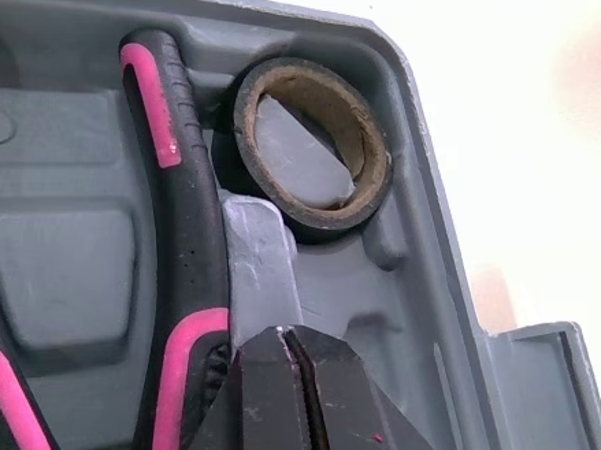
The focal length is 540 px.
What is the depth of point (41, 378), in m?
0.087
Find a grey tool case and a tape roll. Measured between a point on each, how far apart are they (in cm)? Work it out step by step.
Grey tool case: pixel (507, 409), depth ≈ 11.3 cm
Tape roll: pixel (307, 88), depth ≈ 11.8 cm
Difference in the image plane ≈ 8.1 cm
Depth difference = 11.8 − 11.3 = 0.5 cm
Distance = √(difference in the image plane² + depth difference²) = √(8.1² + 0.5²) = 8.1 cm
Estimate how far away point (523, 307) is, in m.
0.168
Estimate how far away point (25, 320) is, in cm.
8.7
